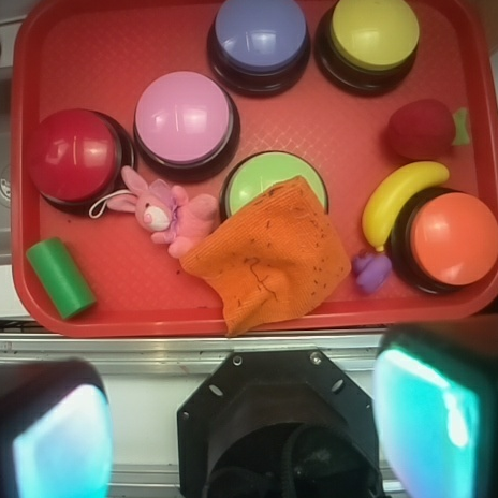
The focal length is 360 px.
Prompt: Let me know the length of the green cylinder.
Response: Approx. 6.2 cm.

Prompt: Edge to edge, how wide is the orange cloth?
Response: Approx. 9.7 cm.

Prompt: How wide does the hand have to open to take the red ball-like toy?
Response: Approx. 5.1 cm.

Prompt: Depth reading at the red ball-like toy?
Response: Approx. 25.8 cm.

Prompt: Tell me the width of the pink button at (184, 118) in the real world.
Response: Approx. 7.4 cm.

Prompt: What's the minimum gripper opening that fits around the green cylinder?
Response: Approx. 3.0 cm.

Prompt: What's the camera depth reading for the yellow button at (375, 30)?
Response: Approx. 25.7 cm.

